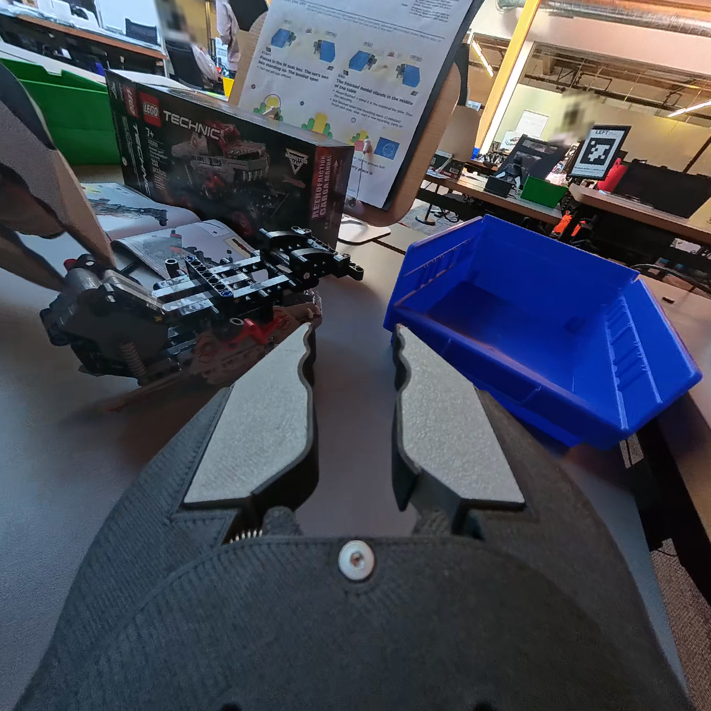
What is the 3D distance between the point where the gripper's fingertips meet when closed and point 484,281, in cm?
40.4

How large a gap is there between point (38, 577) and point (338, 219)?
16.82 inches

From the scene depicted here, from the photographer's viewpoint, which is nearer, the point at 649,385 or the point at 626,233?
the point at 649,385

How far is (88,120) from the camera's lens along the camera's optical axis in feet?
1.556

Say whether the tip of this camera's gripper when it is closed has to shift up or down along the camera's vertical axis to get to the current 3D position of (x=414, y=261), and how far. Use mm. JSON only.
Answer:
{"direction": "up", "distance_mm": 72}

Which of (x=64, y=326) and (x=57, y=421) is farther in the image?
(x=57, y=421)

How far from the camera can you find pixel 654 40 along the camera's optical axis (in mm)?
4238

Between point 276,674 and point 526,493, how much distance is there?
55 millimetres

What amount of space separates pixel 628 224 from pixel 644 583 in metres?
1.742

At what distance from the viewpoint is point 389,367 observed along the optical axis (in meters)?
0.287

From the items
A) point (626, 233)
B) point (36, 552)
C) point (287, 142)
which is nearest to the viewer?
point (36, 552)

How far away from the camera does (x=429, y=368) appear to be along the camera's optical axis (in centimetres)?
10.3

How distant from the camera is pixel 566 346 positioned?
0.404 meters

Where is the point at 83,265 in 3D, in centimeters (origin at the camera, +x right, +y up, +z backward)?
(-14.0, 4.6, -15.4)

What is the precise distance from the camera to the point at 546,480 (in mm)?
67

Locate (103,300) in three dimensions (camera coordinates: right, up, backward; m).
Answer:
(-0.122, 0.026, -0.144)

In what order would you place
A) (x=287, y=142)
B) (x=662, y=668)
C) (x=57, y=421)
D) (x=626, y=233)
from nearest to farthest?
(x=662, y=668) → (x=57, y=421) → (x=287, y=142) → (x=626, y=233)

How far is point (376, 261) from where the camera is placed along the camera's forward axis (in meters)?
0.480

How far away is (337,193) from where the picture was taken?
1.282ft

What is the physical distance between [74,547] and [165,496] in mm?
129

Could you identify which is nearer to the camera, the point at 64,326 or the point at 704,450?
the point at 64,326

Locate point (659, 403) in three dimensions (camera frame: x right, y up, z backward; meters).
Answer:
(0.204, -0.032, -0.200)

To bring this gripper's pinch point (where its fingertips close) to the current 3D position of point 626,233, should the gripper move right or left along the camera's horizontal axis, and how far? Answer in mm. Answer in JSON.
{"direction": "right", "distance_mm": 1254}

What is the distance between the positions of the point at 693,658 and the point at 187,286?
4.593 feet

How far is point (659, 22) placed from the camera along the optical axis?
3.965 m

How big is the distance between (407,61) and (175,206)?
0.386 m

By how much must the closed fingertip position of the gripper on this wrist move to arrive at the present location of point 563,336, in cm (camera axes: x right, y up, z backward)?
(29.9, 1.3, -27.4)
